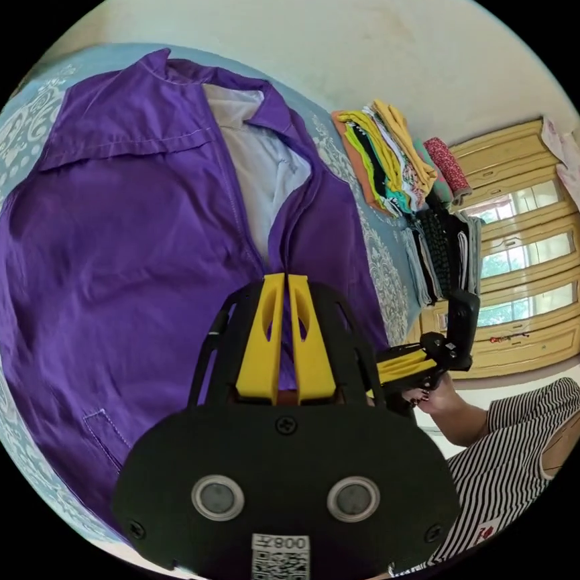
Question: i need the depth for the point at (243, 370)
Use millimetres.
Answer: Approximately 69 mm.

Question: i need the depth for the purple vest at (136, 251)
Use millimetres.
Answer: Approximately 160 mm.

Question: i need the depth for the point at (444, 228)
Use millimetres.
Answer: Approximately 793 mm.

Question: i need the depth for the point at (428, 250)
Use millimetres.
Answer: Approximately 870 mm.

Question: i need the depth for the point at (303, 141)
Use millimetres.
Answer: Approximately 359 mm.

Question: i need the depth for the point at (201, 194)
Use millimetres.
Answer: Approximately 211 mm.

